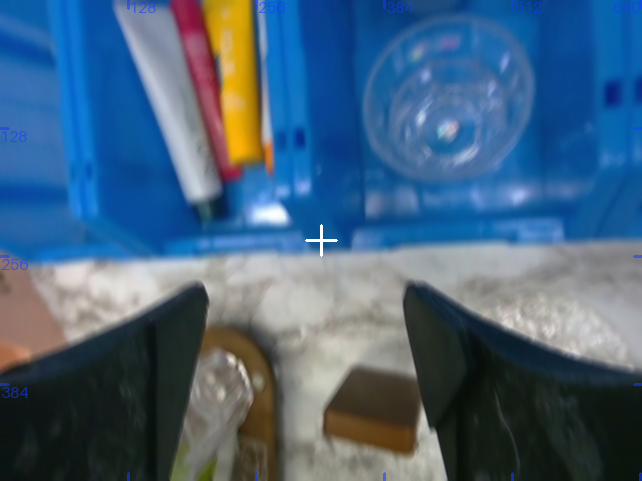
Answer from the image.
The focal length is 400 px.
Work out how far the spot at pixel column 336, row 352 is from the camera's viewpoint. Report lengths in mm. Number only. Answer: 330
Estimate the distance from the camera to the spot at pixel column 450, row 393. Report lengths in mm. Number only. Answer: 99
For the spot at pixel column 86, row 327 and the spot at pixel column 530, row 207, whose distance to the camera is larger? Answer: spot at pixel column 86, row 327
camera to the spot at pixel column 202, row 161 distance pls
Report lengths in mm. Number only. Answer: 318
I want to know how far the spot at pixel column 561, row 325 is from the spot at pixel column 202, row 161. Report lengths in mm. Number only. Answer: 294
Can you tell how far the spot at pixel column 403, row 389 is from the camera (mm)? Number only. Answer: 286
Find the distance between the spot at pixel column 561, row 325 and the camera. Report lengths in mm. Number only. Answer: 272
